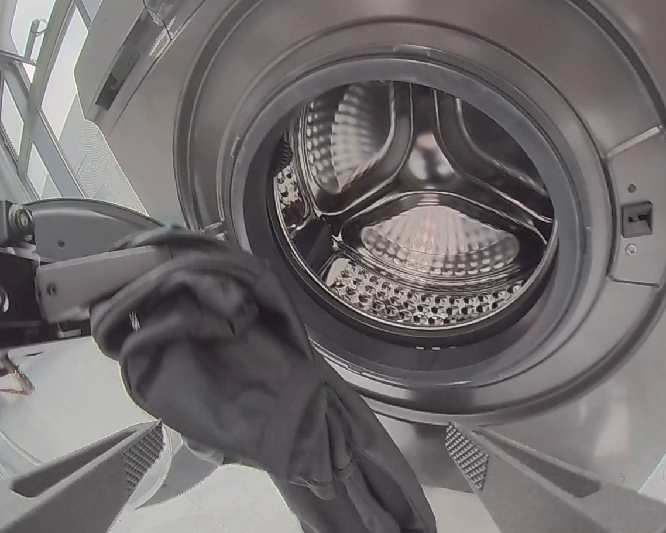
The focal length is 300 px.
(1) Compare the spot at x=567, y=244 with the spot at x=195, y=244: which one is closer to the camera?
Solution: Pretty sure it's the spot at x=195, y=244.
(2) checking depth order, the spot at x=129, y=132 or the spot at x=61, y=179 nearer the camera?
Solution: That would be the spot at x=129, y=132.
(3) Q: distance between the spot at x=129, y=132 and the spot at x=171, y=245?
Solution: About 266 mm.
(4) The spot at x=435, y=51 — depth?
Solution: Roughly 153 mm.
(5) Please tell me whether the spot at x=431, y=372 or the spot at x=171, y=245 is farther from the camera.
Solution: The spot at x=431, y=372 is the farther one.
